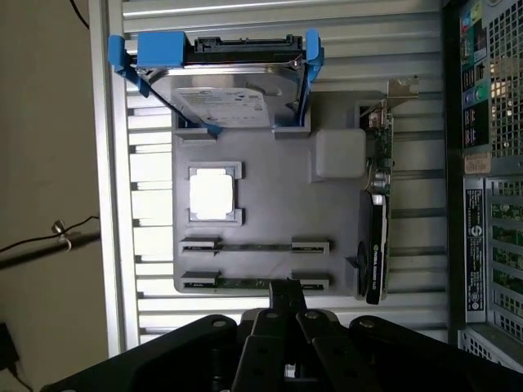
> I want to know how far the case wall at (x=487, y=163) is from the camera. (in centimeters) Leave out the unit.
26.8
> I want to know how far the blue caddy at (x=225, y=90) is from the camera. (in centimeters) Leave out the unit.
21.2
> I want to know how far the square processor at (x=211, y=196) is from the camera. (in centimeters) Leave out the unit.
31.8
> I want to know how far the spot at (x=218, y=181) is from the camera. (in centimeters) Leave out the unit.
31.7
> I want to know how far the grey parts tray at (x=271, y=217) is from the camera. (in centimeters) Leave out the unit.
32.8
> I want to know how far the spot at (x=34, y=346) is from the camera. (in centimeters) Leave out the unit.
126.9
